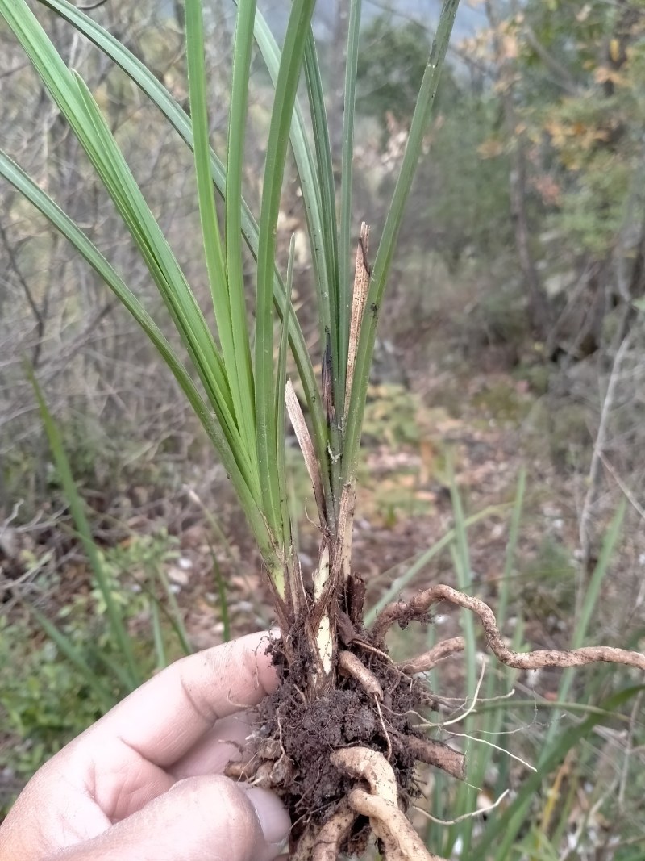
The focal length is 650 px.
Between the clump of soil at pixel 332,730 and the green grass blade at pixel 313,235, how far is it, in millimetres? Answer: About 106 mm.
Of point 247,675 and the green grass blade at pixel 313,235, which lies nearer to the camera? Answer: The green grass blade at pixel 313,235.
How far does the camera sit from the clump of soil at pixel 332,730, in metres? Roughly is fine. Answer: About 0.14 m.
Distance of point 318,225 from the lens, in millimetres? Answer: About 134 mm.
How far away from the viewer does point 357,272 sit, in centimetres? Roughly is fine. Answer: About 14 cm.
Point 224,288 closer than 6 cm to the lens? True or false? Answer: False.
